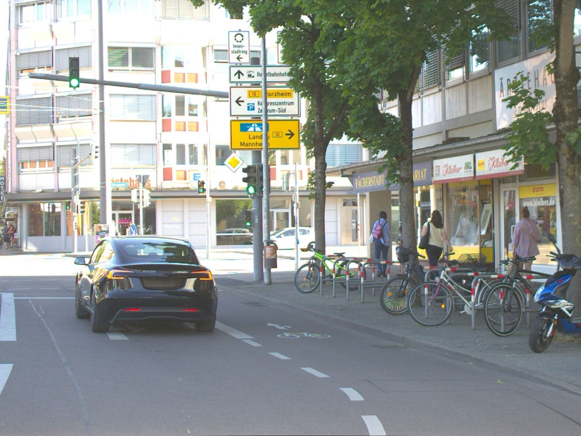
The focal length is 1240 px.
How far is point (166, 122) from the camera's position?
254 ft

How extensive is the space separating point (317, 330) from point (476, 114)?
1359 cm

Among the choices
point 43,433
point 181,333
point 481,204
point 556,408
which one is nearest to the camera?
point 43,433

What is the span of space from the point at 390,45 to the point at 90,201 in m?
56.2

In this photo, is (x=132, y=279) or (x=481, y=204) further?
(x=481, y=204)

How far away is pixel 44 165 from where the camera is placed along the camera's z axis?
78580 millimetres

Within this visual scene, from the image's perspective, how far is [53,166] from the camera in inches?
3088

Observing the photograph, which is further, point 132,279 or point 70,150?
point 70,150

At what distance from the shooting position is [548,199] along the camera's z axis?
29793mm

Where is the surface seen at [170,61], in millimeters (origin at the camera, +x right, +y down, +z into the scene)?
(-7487, -9686, 77558)

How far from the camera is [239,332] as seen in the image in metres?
18.9

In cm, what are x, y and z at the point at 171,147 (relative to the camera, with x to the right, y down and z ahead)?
(-742, -435, 7745)

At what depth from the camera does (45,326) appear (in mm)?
19631

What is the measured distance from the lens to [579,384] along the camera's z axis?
12221mm

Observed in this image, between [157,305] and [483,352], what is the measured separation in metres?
4.71

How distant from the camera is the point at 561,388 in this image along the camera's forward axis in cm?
1214

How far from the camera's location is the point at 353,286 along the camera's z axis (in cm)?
2882

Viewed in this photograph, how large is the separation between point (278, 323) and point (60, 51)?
60068 mm

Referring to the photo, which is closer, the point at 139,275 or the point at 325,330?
the point at 139,275

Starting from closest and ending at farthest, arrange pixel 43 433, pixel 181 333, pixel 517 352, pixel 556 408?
pixel 43 433 < pixel 556 408 < pixel 517 352 < pixel 181 333

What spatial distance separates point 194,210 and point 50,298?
51498mm

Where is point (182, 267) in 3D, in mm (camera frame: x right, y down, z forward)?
(-1511, 692, 17426)

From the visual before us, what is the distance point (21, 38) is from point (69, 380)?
69414 mm
